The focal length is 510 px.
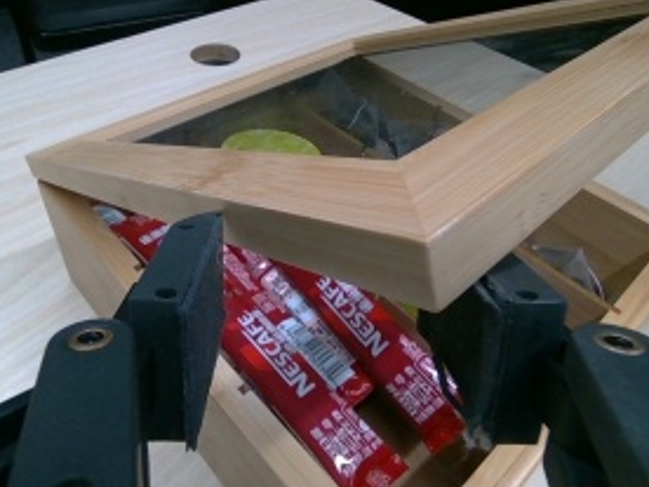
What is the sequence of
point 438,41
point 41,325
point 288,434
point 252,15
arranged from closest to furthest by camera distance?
point 288,434
point 41,325
point 438,41
point 252,15

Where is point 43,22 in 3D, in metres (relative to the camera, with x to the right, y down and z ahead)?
(-0.578, -0.455, 0.988)

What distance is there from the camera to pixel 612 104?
4.00 inches

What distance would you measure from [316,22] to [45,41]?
2.375ft

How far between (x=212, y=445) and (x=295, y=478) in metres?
0.06

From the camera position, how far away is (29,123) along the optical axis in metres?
0.39

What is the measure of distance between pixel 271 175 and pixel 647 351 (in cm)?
7.4

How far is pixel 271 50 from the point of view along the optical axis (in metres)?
0.52

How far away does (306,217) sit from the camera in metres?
0.09

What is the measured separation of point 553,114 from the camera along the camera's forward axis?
102 millimetres

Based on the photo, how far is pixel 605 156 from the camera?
10.3cm

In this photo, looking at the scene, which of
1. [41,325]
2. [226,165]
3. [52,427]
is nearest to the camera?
[52,427]

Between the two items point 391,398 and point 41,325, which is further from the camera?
point 41,325

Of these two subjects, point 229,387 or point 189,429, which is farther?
point 229,387

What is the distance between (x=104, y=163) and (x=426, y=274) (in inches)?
5.68

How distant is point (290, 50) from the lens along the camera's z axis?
1.703 feet

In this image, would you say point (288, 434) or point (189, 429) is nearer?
point (189, 429)

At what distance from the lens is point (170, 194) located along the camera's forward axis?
0.13 meters

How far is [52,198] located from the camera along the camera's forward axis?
0.23m

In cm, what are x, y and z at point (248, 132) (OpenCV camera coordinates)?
(-4.1, -5.8, 26.5)

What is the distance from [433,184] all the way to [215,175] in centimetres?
6.7

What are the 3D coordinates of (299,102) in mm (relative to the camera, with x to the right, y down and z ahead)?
(-15, -80, 287)

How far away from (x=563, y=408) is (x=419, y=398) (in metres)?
0.14
